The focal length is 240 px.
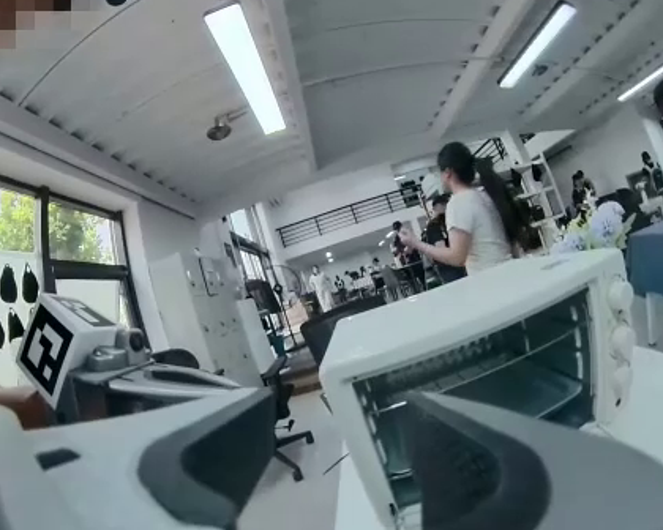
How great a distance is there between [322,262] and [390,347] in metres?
3.815

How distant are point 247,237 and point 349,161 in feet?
7.065

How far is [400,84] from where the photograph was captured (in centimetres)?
220.0

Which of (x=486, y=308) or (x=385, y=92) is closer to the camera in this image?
(x=486, y=308)

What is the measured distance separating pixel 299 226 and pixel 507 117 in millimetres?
4082

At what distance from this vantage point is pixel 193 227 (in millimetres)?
3198

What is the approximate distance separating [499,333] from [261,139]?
283.4cm

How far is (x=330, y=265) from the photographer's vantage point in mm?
4007

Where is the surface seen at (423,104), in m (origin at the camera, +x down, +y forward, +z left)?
(-2.061, 2.622, -1.149)

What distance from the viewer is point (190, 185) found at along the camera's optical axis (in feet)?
9.230

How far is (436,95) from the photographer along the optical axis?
8.129ft

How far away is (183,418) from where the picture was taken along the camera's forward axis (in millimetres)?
56

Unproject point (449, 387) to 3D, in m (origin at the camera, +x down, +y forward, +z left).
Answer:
(0.231, 0.389, -0.222)

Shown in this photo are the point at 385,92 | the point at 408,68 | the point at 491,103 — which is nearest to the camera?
the point at 408,68

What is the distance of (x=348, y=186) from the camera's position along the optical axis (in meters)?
4.043

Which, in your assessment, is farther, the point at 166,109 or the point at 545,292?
the point at 166,109

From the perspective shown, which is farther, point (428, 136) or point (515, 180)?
point (428, 136)

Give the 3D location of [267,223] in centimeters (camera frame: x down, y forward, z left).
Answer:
(-73.0, 406.7, 110.9)

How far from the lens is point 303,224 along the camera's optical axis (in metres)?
4.002

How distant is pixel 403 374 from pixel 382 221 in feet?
12.110

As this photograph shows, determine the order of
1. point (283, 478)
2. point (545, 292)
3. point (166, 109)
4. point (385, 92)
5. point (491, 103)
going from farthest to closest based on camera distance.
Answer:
point (491, 103) → point (385, 92) → point (166, 109) → point (283, 478) → point (545, 292)

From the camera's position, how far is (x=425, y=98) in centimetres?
250.7

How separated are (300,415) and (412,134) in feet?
12.886
